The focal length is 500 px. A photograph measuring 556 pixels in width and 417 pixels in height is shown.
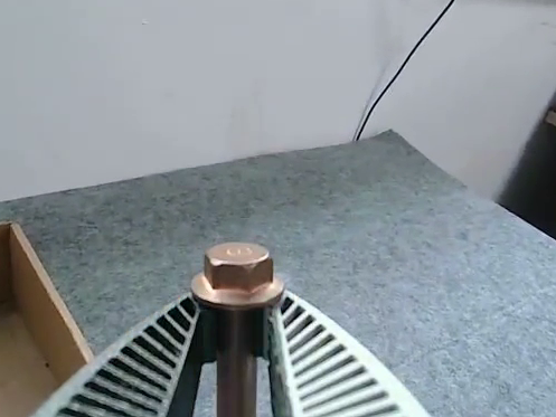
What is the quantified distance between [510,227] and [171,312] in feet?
2.15

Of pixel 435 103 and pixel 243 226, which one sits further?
pixel 435 103

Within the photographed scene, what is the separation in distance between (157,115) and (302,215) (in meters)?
0.21

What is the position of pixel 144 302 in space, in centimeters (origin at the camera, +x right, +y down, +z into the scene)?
(-11.2, 7.9, 41.7)

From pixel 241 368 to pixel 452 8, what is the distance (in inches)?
30.66

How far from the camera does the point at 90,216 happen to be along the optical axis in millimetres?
513

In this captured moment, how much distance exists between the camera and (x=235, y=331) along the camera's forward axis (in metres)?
0.12

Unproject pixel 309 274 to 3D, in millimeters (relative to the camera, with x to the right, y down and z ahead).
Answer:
(31, 65, 499)

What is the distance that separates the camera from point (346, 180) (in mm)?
713

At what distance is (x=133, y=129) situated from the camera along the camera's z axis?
0.57m

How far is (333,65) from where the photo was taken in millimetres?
703

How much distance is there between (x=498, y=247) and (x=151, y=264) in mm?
418

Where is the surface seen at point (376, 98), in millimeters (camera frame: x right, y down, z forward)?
(150, -168, 789)

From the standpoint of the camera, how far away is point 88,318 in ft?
1.27

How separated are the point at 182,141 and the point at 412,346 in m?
0.36

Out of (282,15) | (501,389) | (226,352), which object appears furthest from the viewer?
(282,15)

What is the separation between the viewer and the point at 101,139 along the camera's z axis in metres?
0.55

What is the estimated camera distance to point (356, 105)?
2.534 feet

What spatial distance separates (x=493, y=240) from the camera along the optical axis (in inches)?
25.26

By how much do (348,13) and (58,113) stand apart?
1.266 feet

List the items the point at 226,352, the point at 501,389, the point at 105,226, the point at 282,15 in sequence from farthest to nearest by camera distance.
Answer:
the point at 282,15 → the point at 105,226 → the point at 501,389 → the point at 226,352

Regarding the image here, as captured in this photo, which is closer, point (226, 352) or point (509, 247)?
point (226, 352)
